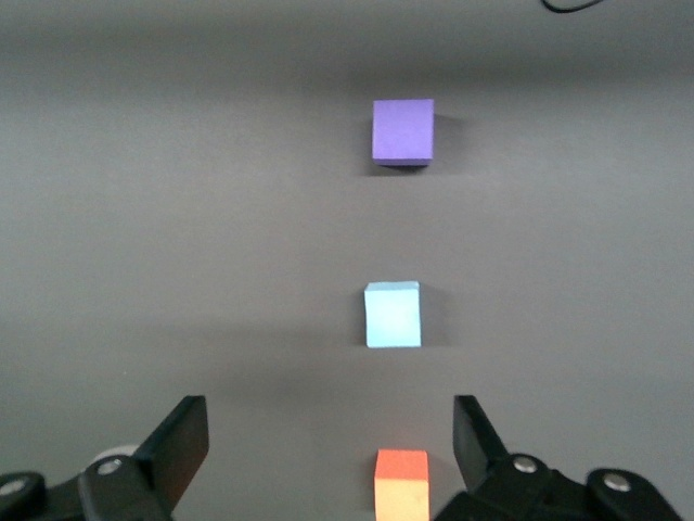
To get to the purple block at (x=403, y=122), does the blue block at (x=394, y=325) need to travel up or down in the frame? Up.
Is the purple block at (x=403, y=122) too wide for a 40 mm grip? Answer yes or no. Yes.
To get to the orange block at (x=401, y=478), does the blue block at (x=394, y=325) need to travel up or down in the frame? Down.
